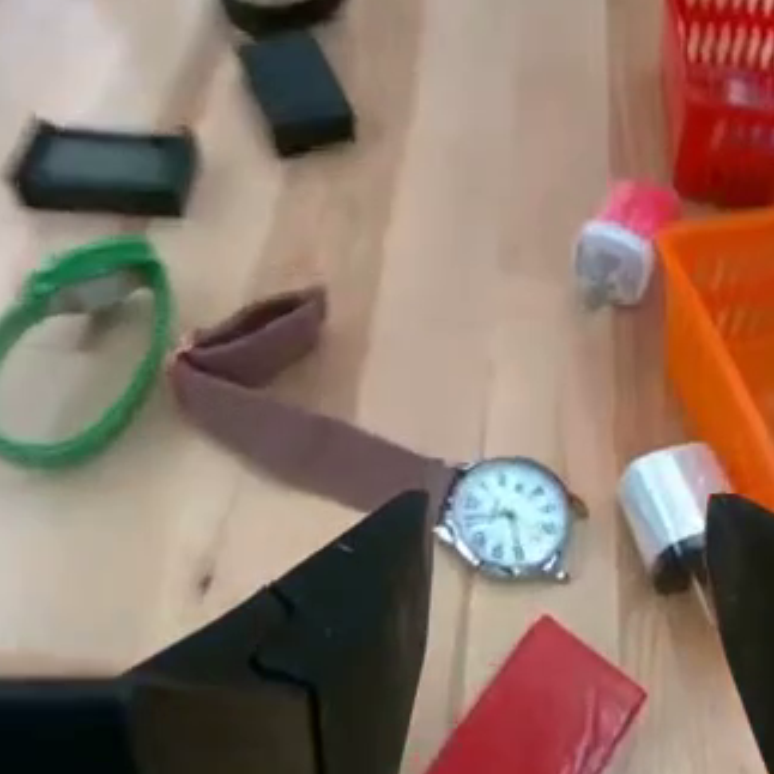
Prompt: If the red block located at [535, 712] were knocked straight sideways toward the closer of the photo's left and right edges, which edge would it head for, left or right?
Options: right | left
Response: right

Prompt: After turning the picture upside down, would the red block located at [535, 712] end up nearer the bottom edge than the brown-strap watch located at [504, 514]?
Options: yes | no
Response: no

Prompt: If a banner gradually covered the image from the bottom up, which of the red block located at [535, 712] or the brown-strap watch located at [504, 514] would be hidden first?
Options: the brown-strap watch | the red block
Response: the red block

